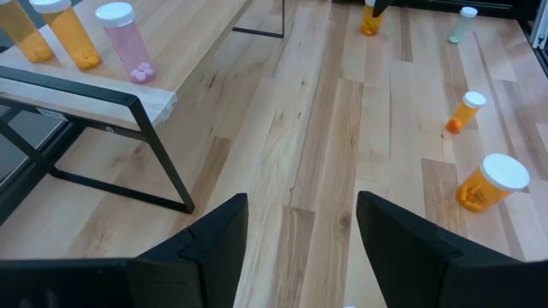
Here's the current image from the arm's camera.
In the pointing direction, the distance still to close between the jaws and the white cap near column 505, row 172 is 17.7 cm.
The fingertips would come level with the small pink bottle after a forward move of 13.4 cm.
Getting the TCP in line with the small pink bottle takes 13.2 cm left and 8.6 cm up.
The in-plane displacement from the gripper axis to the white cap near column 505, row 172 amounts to 23.6 cm right and 6.1 cm down.
